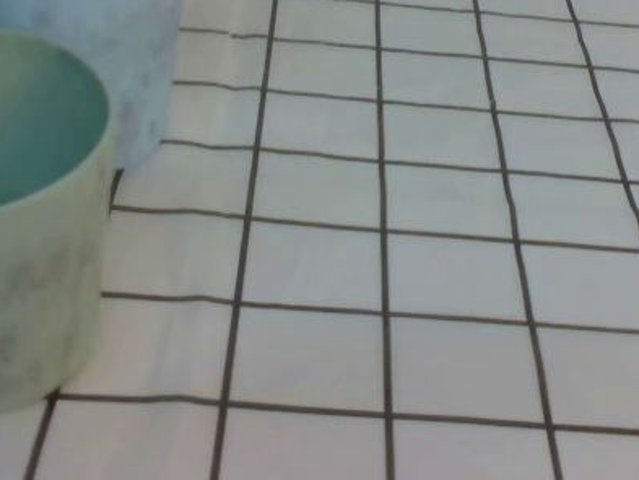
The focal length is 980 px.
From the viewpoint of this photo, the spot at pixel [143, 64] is 0.327 metres away.
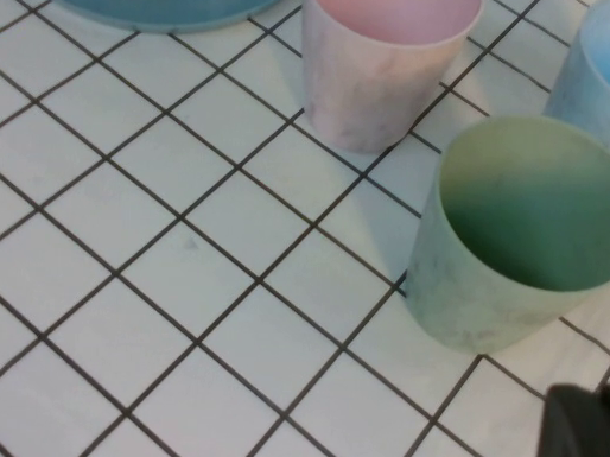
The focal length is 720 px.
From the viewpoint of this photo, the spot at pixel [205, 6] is 0.399 metres away.
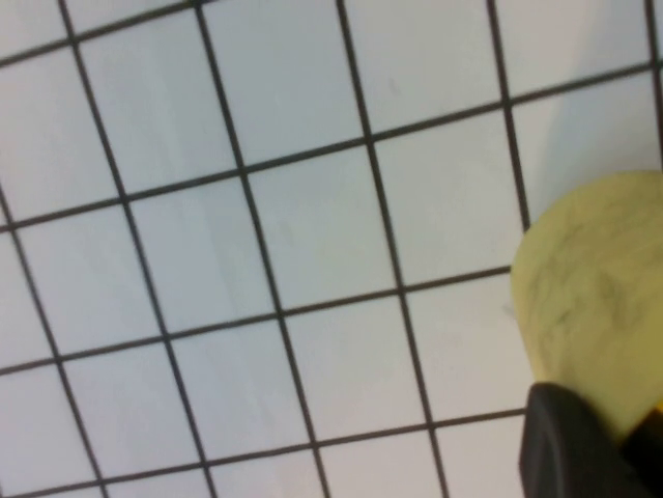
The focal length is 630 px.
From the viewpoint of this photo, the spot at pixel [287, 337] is 0.209 metres away.
